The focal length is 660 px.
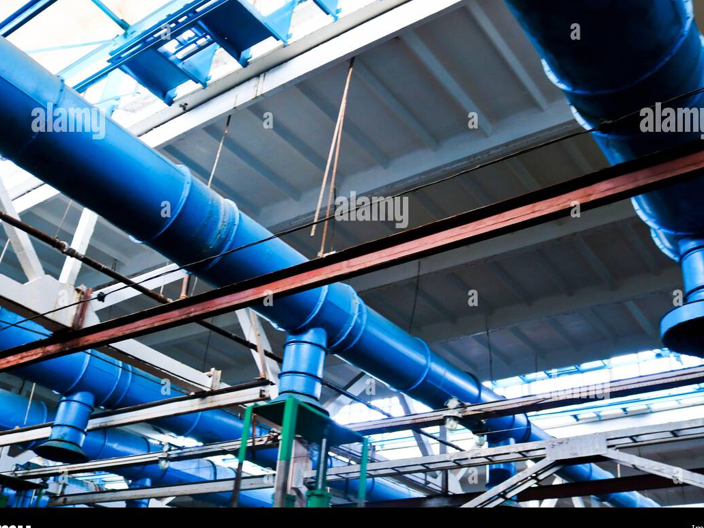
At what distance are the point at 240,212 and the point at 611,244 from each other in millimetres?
5287

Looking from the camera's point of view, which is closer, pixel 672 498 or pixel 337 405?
pixel 337 405

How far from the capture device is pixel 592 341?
10.6m

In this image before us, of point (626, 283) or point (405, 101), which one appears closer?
point (405, 101)

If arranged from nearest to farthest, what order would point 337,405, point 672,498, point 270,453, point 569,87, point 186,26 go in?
point 569,87
point 186,26
point 337,405
point 270,453
point 672,498

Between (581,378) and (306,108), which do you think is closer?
(306,108)

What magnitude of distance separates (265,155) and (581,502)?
672 cm

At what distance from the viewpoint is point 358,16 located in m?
5.75

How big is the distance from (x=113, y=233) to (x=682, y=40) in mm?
7467

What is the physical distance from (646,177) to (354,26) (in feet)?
10.9

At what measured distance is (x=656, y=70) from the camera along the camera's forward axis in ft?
11.5

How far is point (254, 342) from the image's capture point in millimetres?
6632

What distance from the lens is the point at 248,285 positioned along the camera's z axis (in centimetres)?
464

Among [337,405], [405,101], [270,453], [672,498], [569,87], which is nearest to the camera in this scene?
[569,87]

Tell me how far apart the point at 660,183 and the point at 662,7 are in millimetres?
878

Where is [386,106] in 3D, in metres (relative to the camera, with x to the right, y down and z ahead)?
(0.36, -1.65, 6.91)

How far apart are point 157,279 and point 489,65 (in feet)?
12.5

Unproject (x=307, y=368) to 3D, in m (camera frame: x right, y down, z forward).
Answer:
(-0.39, 0.93, 5.95)

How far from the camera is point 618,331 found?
10.3 metres

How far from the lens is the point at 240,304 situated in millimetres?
4678

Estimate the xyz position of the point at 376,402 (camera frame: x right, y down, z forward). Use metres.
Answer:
(0.48, 2.67, 12.89)

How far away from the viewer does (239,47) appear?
599 cm
